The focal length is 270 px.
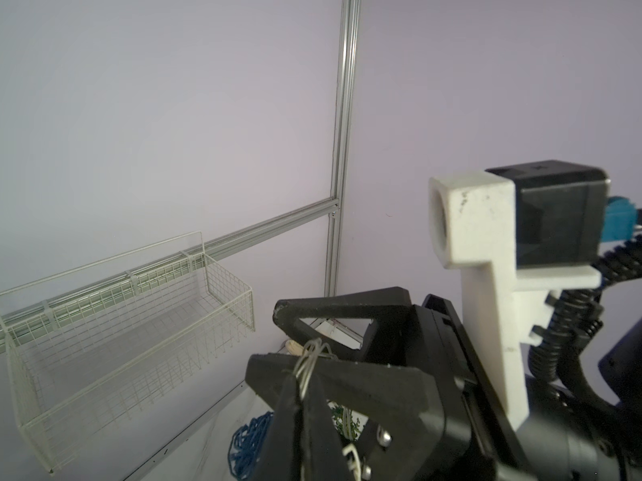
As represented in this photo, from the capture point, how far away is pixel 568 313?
0.396 feet

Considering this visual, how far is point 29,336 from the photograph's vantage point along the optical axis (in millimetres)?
318

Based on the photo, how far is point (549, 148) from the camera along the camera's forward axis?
502 mm

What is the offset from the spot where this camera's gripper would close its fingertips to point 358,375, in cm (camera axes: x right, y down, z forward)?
(2.1, 0.3, 1.7)

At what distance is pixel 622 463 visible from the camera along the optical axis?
124 millimetres

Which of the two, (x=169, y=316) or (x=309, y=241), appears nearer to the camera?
(x=169, y=316)

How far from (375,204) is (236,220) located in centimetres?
38.4

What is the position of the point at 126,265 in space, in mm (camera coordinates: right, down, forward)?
(-306, 36, 406)

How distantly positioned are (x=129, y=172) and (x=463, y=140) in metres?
0.615

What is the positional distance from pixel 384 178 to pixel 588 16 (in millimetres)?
408

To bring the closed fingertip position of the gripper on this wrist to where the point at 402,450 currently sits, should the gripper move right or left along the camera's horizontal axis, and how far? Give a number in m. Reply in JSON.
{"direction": "right", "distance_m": 0.035}

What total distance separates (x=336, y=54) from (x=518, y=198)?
2.245ft

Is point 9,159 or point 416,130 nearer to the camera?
point 9,159

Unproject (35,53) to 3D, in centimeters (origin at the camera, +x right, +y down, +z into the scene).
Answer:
(-30.9, -19.0, 27.2)

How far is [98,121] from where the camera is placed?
330 mm

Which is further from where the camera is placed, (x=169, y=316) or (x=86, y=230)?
(x=169, y=316)

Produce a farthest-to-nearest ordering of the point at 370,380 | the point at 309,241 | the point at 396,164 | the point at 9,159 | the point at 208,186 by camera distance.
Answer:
the point at 309,241, the point at 396,164, the point at 208,186, the point at 9,159, the point at 370,380

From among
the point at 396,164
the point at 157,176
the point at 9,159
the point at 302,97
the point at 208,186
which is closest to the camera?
the point at 9,159

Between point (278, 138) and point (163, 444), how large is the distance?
0.674 m

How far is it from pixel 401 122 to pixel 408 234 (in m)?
0.259

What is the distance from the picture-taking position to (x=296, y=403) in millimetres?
79

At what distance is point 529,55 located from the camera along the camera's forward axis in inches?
18.83

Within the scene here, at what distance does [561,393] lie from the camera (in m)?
0.141

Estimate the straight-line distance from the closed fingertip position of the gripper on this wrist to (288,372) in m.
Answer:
0.023

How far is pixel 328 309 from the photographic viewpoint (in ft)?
0.517

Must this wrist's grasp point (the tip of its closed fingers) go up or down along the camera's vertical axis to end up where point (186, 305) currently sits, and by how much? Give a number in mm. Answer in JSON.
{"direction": "down", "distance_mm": 71}

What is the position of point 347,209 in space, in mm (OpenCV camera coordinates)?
(76, -89, 815)
